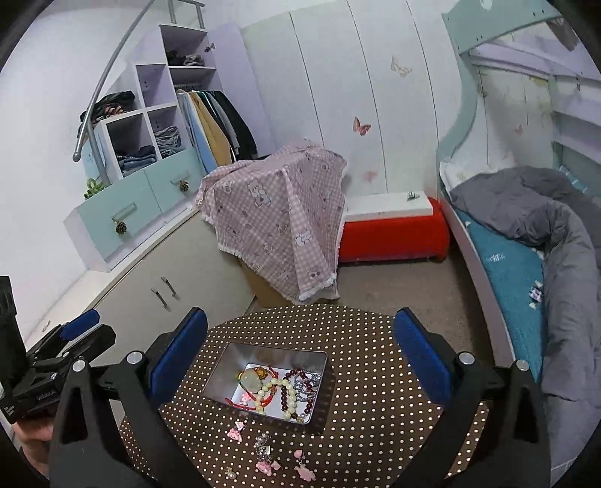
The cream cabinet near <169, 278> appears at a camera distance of 0.856 meters.
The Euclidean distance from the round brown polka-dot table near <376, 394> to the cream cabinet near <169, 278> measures 0.892 meters.
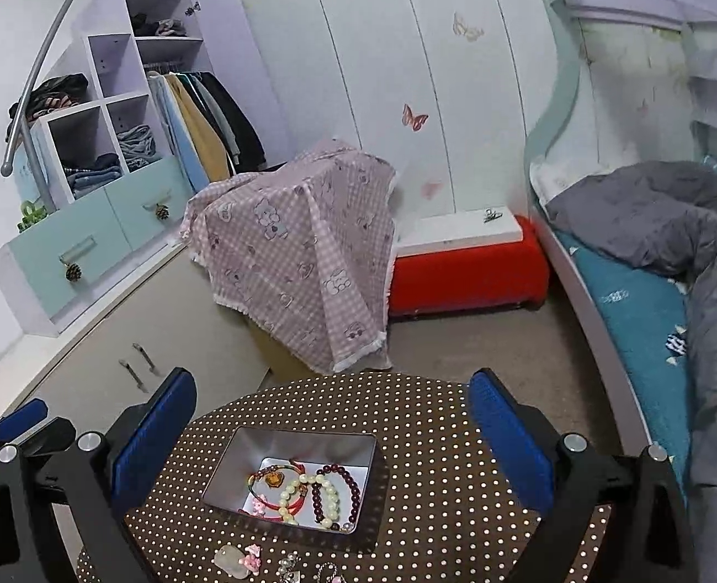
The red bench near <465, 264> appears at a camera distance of 1.360 meters.
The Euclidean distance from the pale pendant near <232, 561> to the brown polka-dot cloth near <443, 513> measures 0.200 meters.
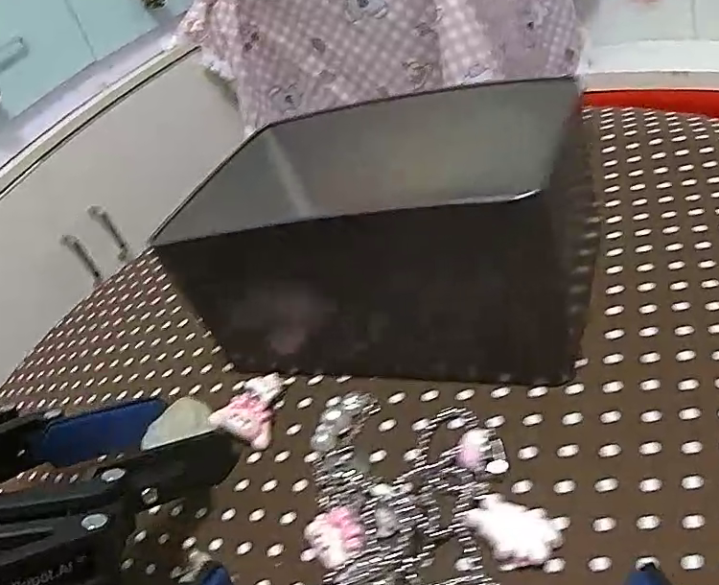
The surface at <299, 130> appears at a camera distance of 0.249 meters.
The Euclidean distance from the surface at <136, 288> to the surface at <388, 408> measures 0.219 meters.
